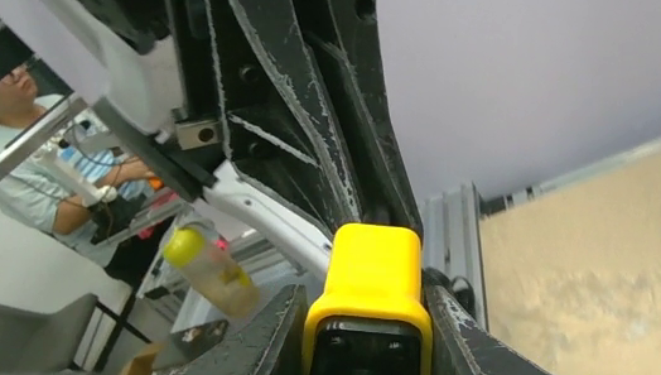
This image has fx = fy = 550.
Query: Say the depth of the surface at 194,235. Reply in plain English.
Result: In camera coordinates, the surface at 194,235 has a depth of 0.836 m.
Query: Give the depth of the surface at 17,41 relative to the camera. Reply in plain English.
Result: Looking through the camera, the surface at 17,41 is about 1.060 m away.
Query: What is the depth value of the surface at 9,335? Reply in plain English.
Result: The camera's distance to the surface at 9,335 comes out to 2.349 m.
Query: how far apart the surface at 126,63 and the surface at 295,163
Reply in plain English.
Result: The distance separating the surface at 126,63 and the surface at 295,163 is roughly 0.277 m.
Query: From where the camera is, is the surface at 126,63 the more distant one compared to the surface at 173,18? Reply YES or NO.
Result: YES.
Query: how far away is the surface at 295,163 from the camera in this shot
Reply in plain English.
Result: The surface at 295,163 lies at roughly 0.194 m from the camera.
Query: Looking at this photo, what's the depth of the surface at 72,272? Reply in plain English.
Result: The distance from the camera to the surface at 72,272 is 2.837 m.
